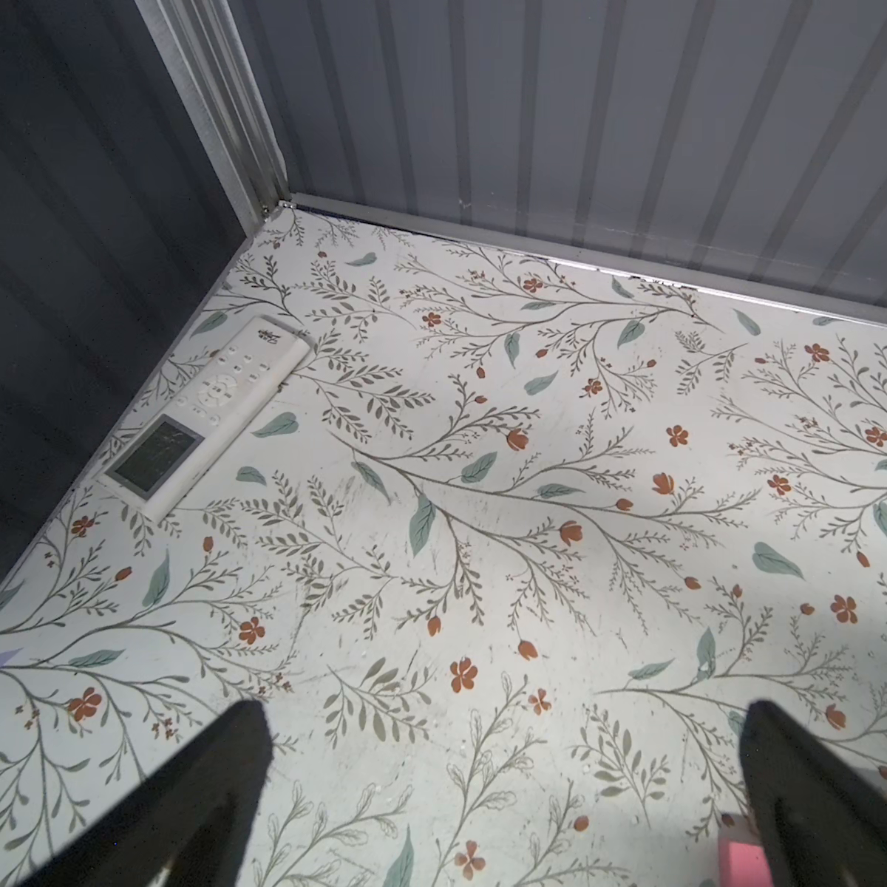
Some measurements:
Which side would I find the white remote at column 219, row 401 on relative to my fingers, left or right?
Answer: Left.
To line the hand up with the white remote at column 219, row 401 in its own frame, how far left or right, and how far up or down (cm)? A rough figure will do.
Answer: 20 centimeters to the left, then 5 centimeters down.
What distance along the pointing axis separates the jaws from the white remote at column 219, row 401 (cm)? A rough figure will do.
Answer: 26 centimeters.
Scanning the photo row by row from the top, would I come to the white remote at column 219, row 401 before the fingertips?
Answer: Yes.
